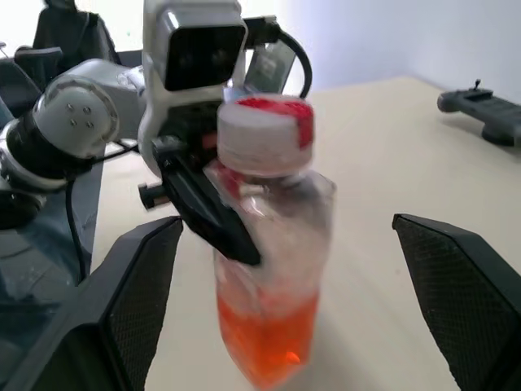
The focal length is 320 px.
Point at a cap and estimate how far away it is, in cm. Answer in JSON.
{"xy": [264, 129], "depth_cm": 12.0}
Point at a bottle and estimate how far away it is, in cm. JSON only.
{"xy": [282, 199], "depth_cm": 13.5}
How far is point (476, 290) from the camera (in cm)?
6.6
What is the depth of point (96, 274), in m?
0.066
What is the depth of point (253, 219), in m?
0.134
